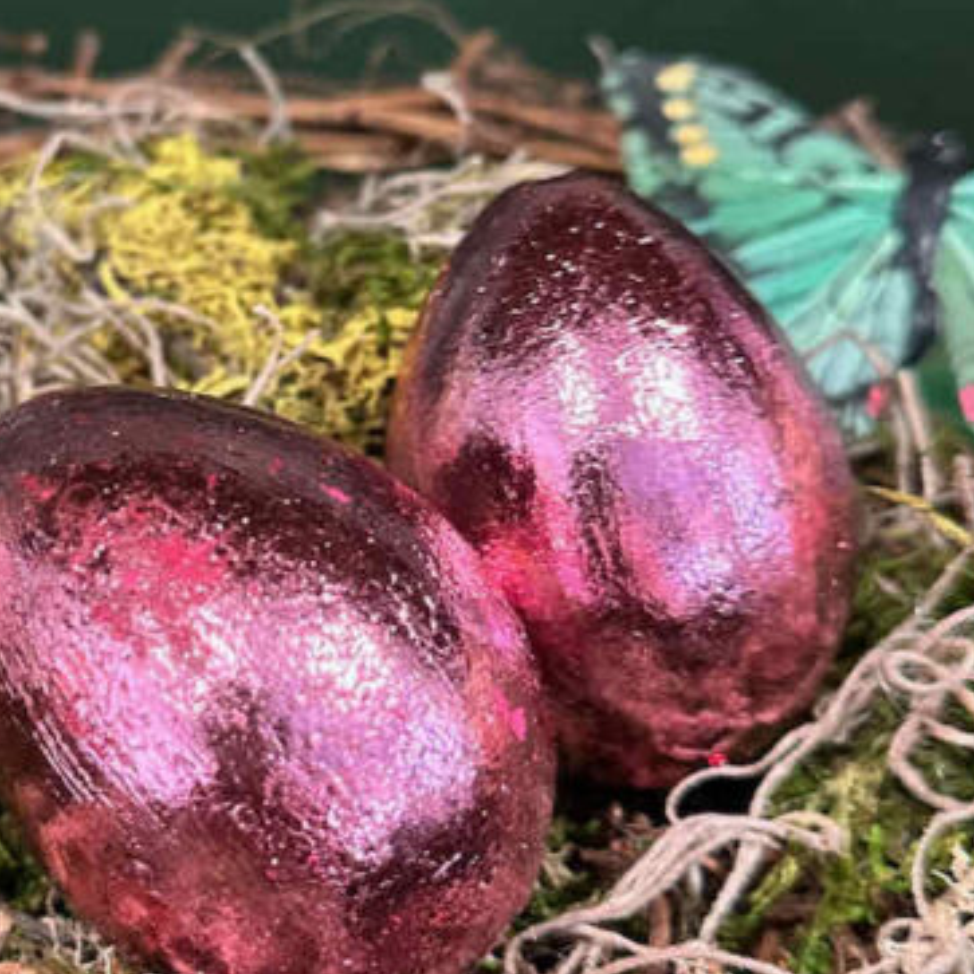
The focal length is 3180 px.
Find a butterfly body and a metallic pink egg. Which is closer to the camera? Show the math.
Butterfly body: pixel (927, 229), depth ≈ 32.1 cm
Metallic pink egg: pixel (248, 693), depth ≈ 25.7 cm
Depths: 25.7 < 32.1
Answer: metallic pink egg
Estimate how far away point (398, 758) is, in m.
0.26
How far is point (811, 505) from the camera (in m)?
0.28
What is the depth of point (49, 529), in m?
0.27
